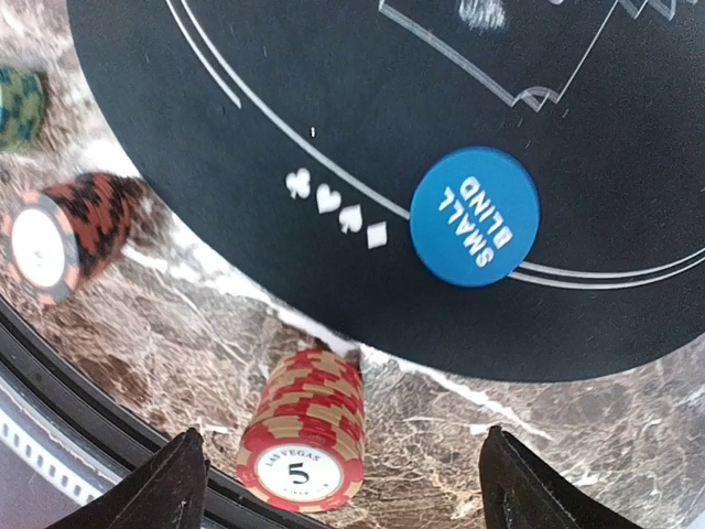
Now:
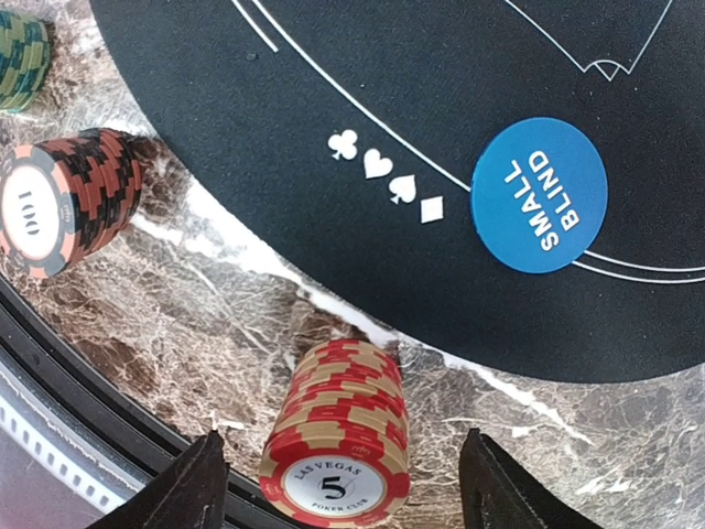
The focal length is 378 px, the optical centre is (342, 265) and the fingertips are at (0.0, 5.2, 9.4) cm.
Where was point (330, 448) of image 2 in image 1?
[292, 437]
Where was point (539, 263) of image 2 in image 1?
[476, 278]
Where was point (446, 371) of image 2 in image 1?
[402, 376]
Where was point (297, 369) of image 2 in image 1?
[270, 377]
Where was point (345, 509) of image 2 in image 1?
[311, 493]
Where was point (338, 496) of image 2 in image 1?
[303, 481]
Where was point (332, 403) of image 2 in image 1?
[294, 402]
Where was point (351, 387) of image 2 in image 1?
[311, 388]
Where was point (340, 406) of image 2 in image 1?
[301, 403]
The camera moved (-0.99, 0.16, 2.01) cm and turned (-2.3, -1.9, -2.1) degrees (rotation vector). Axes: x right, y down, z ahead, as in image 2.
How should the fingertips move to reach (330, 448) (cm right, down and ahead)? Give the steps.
In image 1: (292, 437)
Lens distortion: too large to triangulate
Depth ≈ 8.1 cm
Right of the camera ≈ -0.3 cm
Down from the camera ≈ 4.3 cm
From the fingertips = (right, down, depth) − fingertips = (-0.3, 4.3, 8.1) − (0.0, 5.2, 9.4) = (-0.3, -0.9, -1.3) cm
Between the fingers? maybe
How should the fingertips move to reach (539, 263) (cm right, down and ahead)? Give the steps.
In image 1: (476, 278)
Lens distortion: too large to triangulate
Depth ≈ 10.9 cm
Right of the camera ≈ 6.3 cm
Down from the camera ≈ 0.0 cm
From the fingertips = (right, down, depth) − fingertips = (6.3, 0.0, 10.9) − (0.0, 5.2, 9.4) = (6.3, -5.2, 1.5) cm
Between the fingers? no
